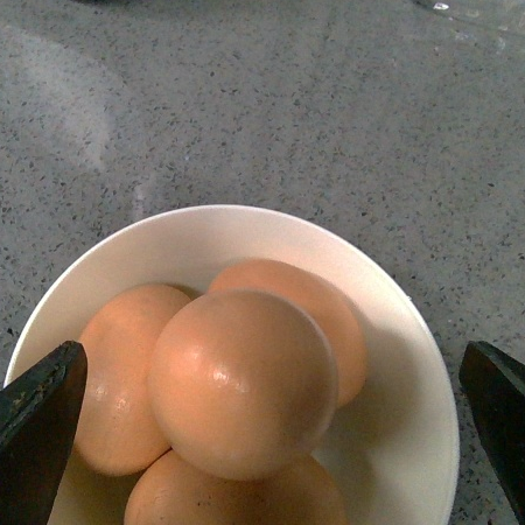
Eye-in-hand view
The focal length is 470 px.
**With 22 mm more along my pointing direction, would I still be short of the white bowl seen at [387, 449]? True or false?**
false

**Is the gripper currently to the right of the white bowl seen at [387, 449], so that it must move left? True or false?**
false

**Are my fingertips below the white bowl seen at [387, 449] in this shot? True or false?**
False.

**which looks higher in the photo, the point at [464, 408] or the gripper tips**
In the photo, the gripper tips appear higher than the point at [464, 408].

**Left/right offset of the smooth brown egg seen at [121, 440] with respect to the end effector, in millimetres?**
36 mm to the left to line up with the smooth brown egg seen at [121, 440].

